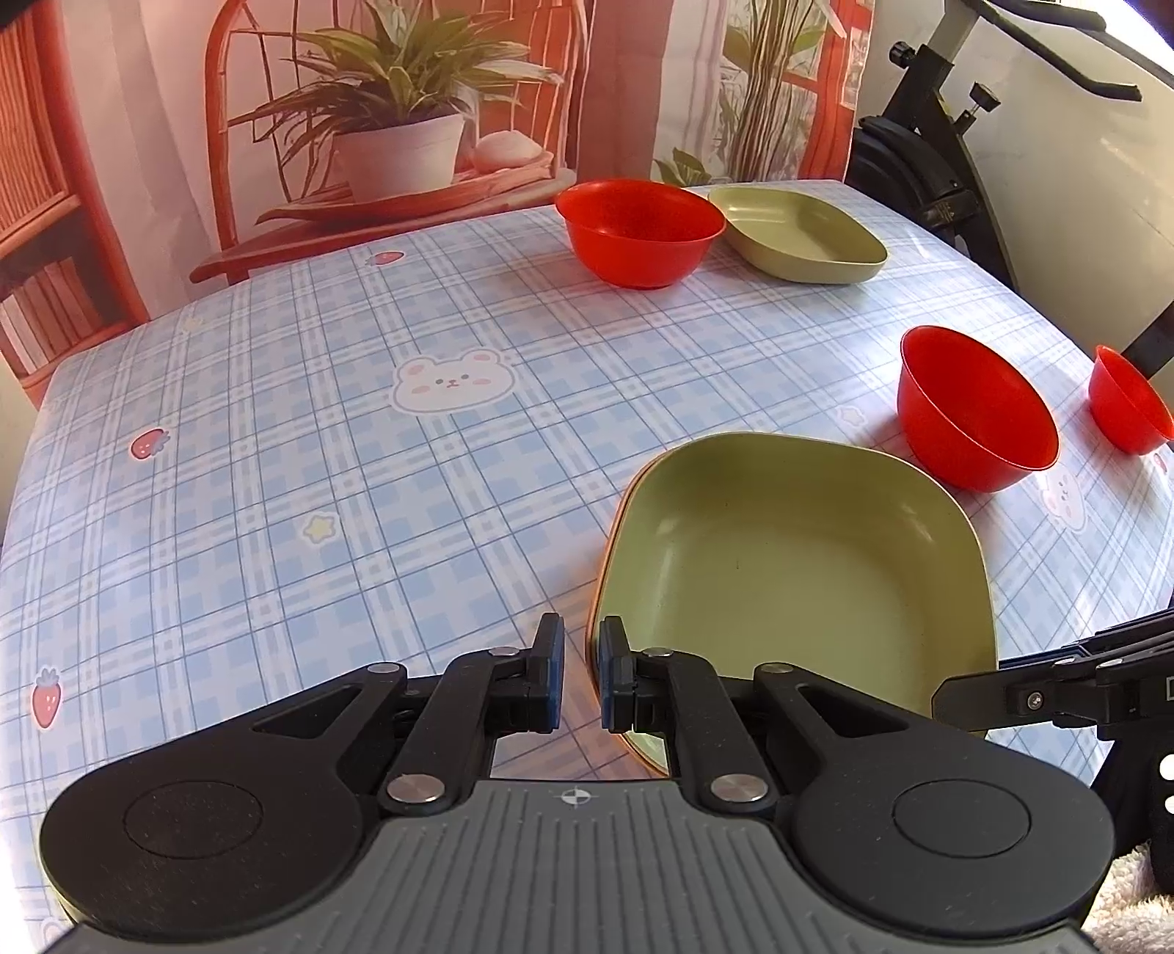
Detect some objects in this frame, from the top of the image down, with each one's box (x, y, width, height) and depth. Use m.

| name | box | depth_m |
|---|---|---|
| black exercise bike | [846, 0, 296, 291] | 0.676 |
| red bowl | [555, 179, 171, 110] | 0.379 |
| red bowl | [897, 326, 163, 166] | 0.286 |

